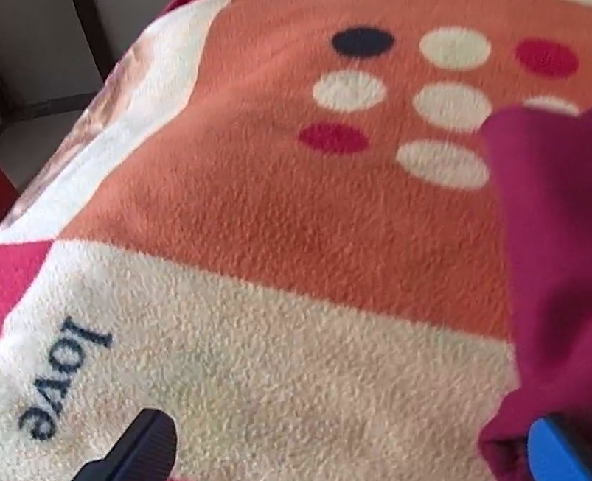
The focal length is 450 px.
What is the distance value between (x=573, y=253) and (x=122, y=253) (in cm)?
17.5

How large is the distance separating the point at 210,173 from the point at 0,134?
2114mm

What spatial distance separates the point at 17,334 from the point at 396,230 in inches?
6.73

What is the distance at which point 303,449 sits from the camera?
0.133 m

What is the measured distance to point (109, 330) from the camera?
0.543ft

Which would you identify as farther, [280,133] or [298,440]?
[280,133]

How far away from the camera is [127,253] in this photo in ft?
0.611

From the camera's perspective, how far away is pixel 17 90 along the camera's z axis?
1764mm

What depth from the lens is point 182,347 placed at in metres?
0.159

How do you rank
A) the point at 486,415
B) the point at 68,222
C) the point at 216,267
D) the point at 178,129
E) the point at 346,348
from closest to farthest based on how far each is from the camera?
the point at 486,415 < the point at 346,348 < the point at 216,267 < the point at 68,222 < the point at 178,129

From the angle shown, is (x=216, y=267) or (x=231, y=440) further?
(x=216, y=267)

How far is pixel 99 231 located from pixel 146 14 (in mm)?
1469

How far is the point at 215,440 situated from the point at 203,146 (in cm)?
14.2

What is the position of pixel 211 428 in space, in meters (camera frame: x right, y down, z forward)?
(-0.029, 0.062, 0.140)

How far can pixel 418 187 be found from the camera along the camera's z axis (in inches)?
7.51

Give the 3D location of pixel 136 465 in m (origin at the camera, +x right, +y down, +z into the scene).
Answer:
(-0.037, 0.049, 0.088)

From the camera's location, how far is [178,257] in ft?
0.596

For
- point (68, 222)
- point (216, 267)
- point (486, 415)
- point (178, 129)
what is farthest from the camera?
point (178, 129)

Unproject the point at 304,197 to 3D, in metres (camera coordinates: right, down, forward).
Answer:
(0.003, -0.019, 0.193)

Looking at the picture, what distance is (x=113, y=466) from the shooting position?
0.082 meters

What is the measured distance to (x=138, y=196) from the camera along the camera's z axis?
0.205 m

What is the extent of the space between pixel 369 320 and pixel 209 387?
62mm
